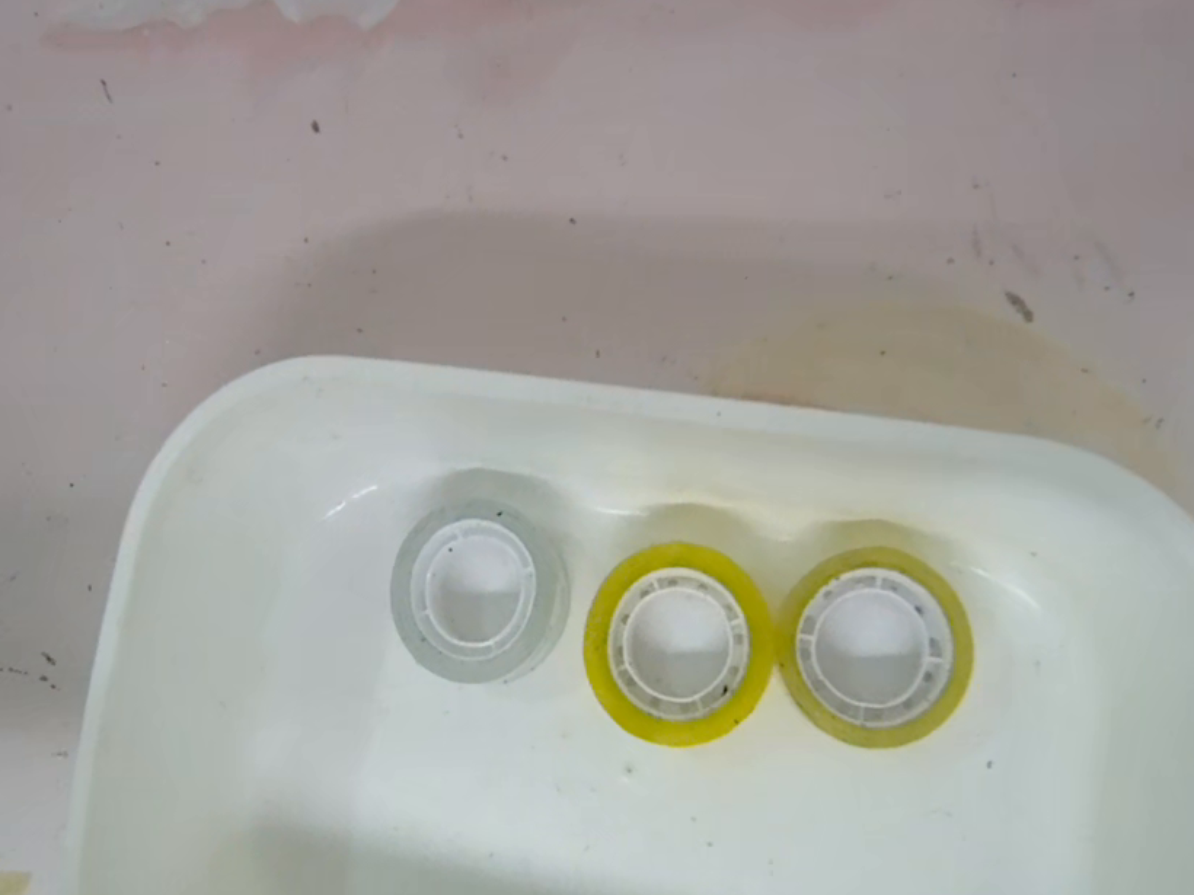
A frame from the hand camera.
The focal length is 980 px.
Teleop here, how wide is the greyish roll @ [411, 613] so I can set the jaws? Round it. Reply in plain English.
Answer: The physical width of the greyish roll @ [411, 613] comes out to 5 cm.
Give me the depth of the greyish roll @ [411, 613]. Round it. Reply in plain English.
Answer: The distance between the camera and the greyish roll @ [411, 613] comes out to 28 cm.
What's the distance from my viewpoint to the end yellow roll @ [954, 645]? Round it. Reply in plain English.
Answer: Seen from the camera, the end yellow roll @ [954, 645] lies at a depth of 24 cm.
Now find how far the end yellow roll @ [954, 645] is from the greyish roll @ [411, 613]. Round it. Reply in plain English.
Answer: The estimated distance from the end yellow roll @ [954, 645] to the greyish roll @ [411, 613] is 14 cm.
